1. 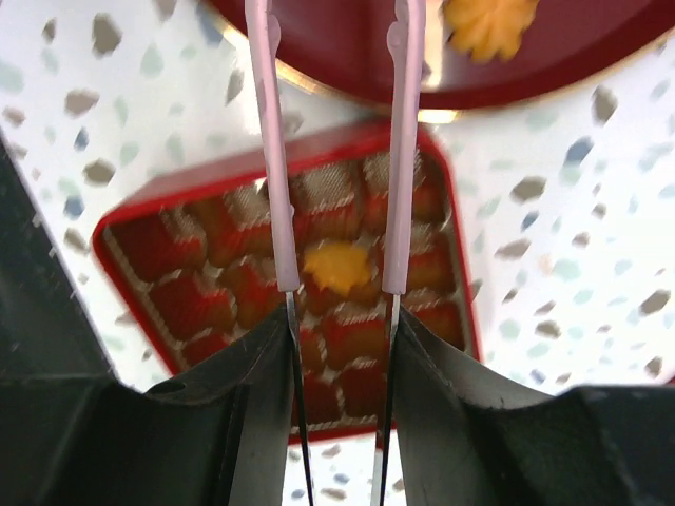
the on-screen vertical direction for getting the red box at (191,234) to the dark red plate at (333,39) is up
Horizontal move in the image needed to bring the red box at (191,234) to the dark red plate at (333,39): right.
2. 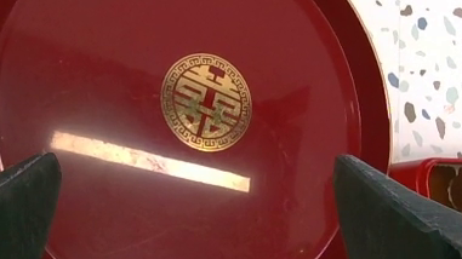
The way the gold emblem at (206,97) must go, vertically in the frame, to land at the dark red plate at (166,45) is up.
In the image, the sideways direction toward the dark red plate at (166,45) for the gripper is left.
